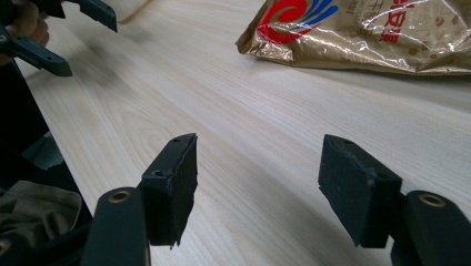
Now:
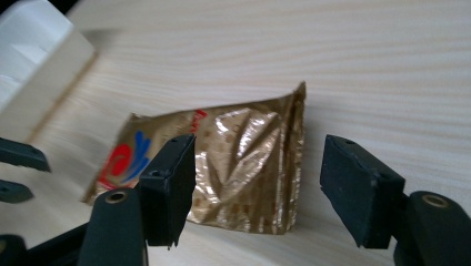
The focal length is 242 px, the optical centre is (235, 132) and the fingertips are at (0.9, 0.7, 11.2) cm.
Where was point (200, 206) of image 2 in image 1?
[417, 55]
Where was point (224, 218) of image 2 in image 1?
[461, 66]
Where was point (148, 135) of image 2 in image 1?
out of view
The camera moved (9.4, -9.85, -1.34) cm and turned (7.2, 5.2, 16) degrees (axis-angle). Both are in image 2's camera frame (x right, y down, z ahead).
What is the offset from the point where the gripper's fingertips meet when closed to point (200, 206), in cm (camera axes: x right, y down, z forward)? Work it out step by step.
Match in image 1: (417, 55)
Lens distortion: small
Corrected for the turn = (417, 55) rotated by (-7.2, -5.2, -16) degrees = (358, 51)
Disparity in x = 358 - 200 = 158 px
Pixels from centre = 358 - 235 = 123 px
Depth = (focal length * move right - pixels from centre * move ahead) / disparity = (242 * 9.4 - 123 * (-1.34)) / 158 = (2274.8 - (-164.82)) / 158 = 2439.62 / 158 = 15.4 cm
Right of the camera = (x - centre x) * depth / focal length = (200 - 235) * 15.4 / 242 = -2.2 cm
Down from the camera = (y - centre y) * depth / focal length = (206 - 132) * 15.4 / 242 = 4.7 cm
From the fingertips = (right, down, depth) - fingertips = (-2.2, 4.7, 15.4) - (0.9, 0.7, 11.2) = (-3.1, 4.0, 4.2) cm
Between the fingers? no
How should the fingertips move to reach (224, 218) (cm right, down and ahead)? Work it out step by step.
Match in image 1: (461, 66)
Lens distortion: small
Corrected for the turn = (461, 66) rotated by (-7.2, -5.2, -16) degrees = (396, 51)
Disparity in x = 396 - 224 = 172 px
Pixels from centre = 396 - 235 = 161 px
Depth = (focal length * move right - pixels from centre * move ahead) / disparity = (242 * 9.4 - 161 * (-1.34)) / 172 = (2274.8 - (-215.74)) / 172 = 2490.54 / 172 = 14.5 cm
Right of the camera = (x - centre x) * depth / focal length = (224 - 235) * 14.5 / 242 = -0.7 cm
Down from the camera = (y - centre y) * depth / focal length = (218 - 132) * 14.5 / 242 = 5.2 cm
From the fingertips = (right, down, depth) - fingertips = (-0.7, 5.2, 14.5) - (0.9, 0.7, 11.2) = (-1.6, 4.5, 3.3) cm
Between the fingers? no
